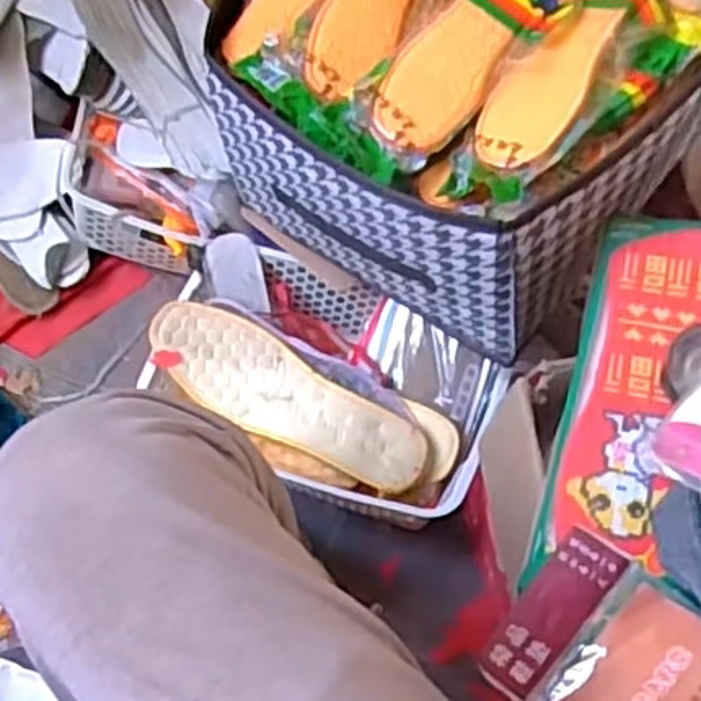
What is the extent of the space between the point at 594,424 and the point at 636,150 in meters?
0.176

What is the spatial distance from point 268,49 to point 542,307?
0.274 metres

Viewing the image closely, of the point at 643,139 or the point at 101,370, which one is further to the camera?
the point at 101,370

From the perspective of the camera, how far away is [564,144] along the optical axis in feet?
2.006

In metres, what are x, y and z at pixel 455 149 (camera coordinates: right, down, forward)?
(0.068, -0.133, 0.642)

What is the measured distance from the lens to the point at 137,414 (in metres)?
0.392

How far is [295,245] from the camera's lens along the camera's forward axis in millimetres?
835

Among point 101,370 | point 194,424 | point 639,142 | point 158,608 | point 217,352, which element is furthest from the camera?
point 101,370

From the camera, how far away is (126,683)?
0.343 metres

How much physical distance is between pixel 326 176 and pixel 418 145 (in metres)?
0.065

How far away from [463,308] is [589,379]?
0.433ft

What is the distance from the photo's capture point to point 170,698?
340mm

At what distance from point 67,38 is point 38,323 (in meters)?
0.276

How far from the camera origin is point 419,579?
0.829 metres

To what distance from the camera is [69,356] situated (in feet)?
2.958

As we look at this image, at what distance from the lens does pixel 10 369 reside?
0.884 metres

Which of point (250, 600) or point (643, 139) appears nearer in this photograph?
point (250, 600)

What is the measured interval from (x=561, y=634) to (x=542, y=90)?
13.73 inches

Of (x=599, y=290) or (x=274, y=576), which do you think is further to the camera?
(x=599, y=290)

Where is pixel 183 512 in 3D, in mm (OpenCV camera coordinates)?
(-68, 66, 359)

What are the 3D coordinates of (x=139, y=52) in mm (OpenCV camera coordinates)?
(-194, -267, 839)

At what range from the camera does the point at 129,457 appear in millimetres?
365

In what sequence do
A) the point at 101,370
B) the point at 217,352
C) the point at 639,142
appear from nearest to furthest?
the point at 639,142 < the point at 217,352 < the point at 101,370
